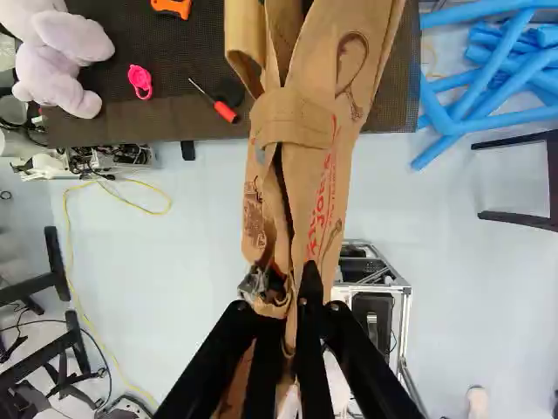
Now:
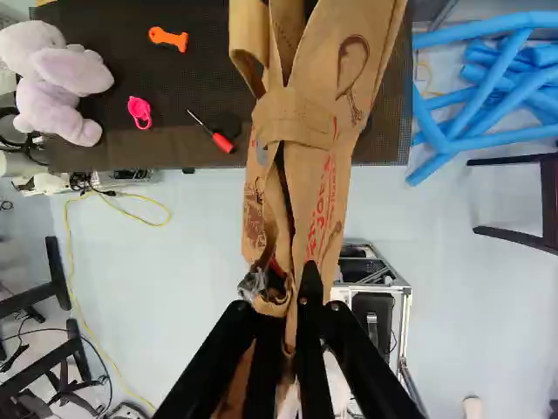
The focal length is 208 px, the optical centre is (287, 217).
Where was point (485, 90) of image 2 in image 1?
[489, 71]
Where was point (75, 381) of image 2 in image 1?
[74, 374]
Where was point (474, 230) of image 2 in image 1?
[479, 215]
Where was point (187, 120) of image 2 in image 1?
[188, 88]
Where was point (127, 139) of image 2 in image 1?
[127, 110]
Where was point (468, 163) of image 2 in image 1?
[472, 147]
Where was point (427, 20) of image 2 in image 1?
[431, 2]
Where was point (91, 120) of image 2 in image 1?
[90, 91]
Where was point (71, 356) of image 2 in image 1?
[70, 348]
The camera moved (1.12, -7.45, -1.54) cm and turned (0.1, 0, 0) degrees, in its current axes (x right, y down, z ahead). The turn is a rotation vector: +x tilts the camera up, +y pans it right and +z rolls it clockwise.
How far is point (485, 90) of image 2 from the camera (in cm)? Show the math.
In image 1: (489, 71)
Lens distortion: too large to triangulate
Depth by eye ≈ 85.3 cm
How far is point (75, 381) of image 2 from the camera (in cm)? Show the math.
In image 1: (74, 374)
Lens distortion: too large to triangulate
Depth by eye ≈ 166.6 cm
